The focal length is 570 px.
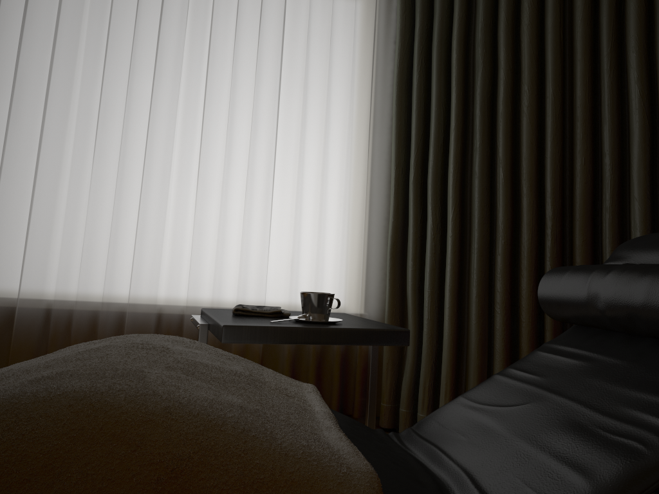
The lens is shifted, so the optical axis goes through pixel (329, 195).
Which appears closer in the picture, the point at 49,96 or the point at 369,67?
the point at 49,96

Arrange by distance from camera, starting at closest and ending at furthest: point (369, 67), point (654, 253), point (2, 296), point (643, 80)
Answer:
point (654, 253)
point (643, 80)
point (2, 296)
point (369, 67)

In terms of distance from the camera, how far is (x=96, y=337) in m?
2.35

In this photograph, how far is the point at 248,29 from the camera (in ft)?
8.63

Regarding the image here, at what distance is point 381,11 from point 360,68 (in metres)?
0.30

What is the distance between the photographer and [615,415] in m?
0.91

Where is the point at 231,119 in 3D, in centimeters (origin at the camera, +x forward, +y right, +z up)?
(253, -44, 34)

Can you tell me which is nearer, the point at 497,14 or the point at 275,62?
the point at 497,14

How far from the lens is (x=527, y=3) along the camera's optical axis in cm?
229

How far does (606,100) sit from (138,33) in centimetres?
195

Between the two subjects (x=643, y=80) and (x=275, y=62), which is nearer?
(x=643, y=80)

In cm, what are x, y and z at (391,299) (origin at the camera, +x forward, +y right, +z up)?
(247, 27, -45)

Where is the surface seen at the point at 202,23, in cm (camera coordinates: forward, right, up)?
(257, -58, 78)

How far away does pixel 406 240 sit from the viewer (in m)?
2.52

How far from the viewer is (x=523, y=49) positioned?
2280 mm

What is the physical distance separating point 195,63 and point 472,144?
4.16ft

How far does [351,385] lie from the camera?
2.52m

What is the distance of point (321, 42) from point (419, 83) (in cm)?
52

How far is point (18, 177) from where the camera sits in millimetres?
2378

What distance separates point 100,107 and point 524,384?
2.04 meters

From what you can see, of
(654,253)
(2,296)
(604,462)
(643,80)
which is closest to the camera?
(604,462)

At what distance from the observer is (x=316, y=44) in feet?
8.78

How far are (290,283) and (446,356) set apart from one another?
72 cm
